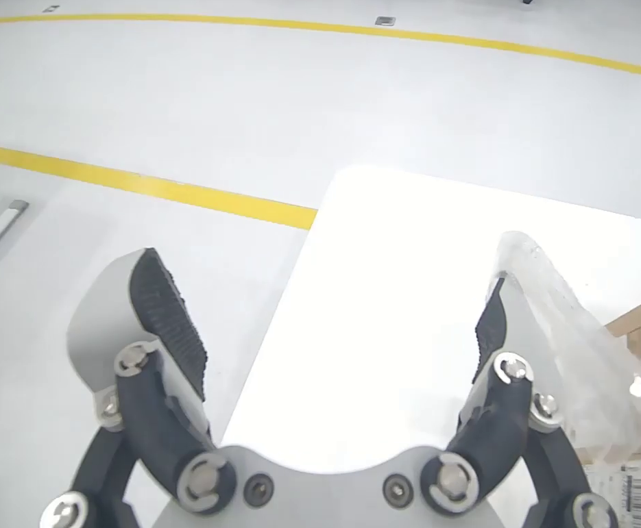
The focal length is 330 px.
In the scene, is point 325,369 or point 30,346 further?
point 30,346

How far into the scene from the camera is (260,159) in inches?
56.64

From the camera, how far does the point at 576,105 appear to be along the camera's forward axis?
1475 millimetres

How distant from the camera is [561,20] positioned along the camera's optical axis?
73.44 inches

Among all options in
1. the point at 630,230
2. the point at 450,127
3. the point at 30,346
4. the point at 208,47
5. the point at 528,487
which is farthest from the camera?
the point at 208,47

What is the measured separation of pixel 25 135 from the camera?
1.67m

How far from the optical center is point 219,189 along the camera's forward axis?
1.37m

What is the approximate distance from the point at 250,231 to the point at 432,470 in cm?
123.7

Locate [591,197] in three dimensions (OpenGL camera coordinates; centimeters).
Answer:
(107.1, 26.3, -121.1)

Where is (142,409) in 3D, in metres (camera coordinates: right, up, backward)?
(-0.040, -0.033, -0.074)

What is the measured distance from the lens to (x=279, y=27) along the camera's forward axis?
200.2 cm

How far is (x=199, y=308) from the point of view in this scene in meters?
1.12

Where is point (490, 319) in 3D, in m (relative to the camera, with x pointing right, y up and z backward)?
(0.055, -0.018, -0.103)

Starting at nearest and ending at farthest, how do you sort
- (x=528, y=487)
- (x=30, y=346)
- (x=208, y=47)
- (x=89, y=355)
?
(x=89, y=355), (x=528, y=487), (x=30, y=346), (x=208, y=47)

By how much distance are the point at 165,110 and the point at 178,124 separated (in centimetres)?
15.8

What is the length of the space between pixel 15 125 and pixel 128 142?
78.7cm

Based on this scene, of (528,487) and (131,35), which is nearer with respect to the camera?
(528,487)

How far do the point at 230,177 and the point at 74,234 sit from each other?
2.183ft

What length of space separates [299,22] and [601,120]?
1.80 meters

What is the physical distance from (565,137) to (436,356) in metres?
1.53

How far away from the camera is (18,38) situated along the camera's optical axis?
230.2 cm

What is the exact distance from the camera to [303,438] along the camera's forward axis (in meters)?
0.36

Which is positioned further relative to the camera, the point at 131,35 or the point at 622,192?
the point at 131,35
